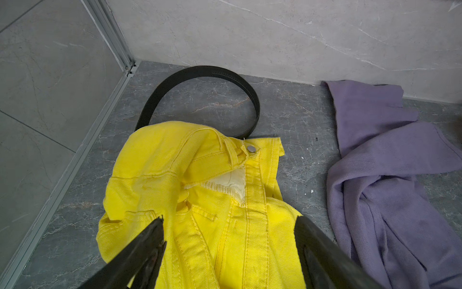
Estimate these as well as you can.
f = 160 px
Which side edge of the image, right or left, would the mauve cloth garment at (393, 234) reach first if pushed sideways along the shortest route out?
right
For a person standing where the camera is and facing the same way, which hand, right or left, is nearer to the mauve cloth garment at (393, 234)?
right
